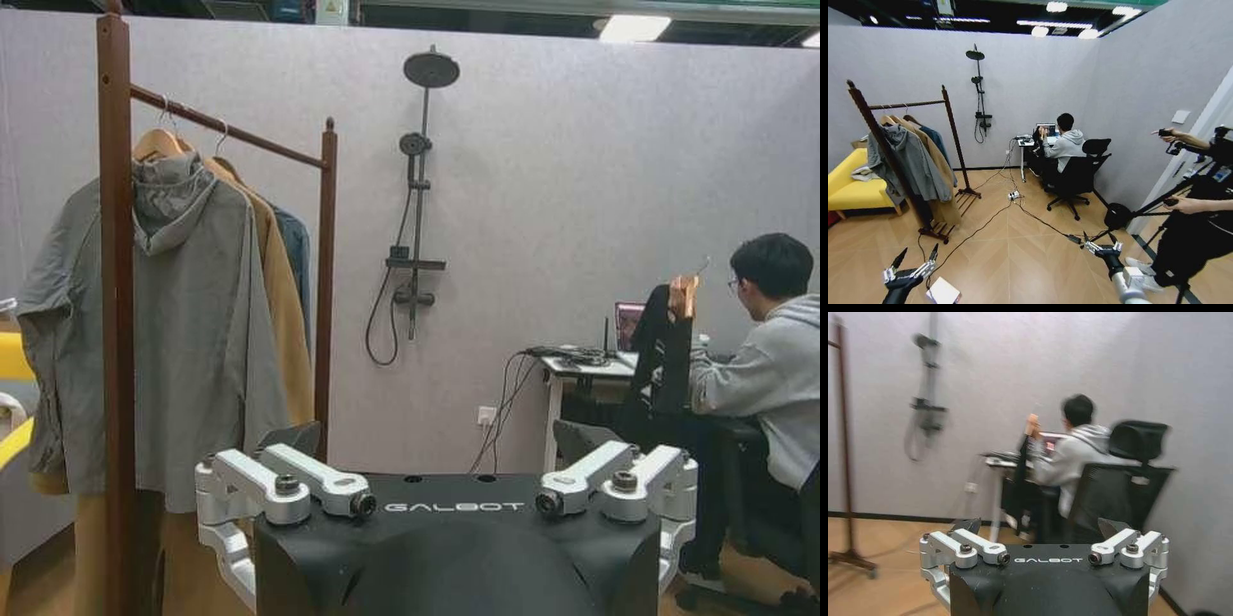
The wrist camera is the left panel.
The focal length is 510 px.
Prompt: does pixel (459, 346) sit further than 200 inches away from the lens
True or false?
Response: False

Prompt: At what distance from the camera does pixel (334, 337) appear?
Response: Approx. 247 centimetres

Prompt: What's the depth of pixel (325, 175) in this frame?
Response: Approx. 160 centimetres

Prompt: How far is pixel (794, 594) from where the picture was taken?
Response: Approx. 165 centimetres

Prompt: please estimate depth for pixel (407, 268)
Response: Approx. 245 centimetres

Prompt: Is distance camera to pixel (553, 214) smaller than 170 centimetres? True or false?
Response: False

